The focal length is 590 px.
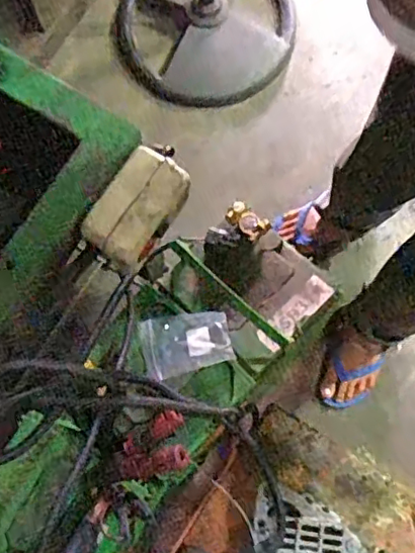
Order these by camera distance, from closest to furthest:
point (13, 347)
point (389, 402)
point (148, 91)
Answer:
point (13, 347) → point (389, 402) → point (148, 91)

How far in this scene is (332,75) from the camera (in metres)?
1.48

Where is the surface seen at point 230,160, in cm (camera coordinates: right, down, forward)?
(5.3, -27.1, 143.4)

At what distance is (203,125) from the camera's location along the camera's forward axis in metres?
1.45

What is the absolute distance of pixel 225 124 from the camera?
1456mm

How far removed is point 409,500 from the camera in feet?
2.40

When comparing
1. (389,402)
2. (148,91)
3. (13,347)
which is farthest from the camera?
(148,91)

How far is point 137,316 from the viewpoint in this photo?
0.65 metres

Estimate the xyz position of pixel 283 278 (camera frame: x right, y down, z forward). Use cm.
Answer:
(8.7, 0.4, 67.6)

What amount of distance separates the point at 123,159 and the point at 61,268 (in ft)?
0.46

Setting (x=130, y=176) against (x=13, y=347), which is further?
(x=13, y=347)

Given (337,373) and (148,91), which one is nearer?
(337,373)

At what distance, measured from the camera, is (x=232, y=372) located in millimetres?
633

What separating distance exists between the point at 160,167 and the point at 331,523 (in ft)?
1.47

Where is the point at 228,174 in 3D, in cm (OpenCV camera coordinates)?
(4.8, -23.7, 142.9)

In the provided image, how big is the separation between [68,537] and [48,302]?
275 millimetres

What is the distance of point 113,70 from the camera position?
4.664 feet

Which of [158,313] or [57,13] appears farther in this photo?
[57,13]

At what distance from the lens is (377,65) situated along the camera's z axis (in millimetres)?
1476

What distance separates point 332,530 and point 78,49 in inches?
50.76

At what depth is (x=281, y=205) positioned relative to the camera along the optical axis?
1410 millimetres

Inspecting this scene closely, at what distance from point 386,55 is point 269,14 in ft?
0.96

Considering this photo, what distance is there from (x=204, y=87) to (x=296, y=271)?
2.968ft
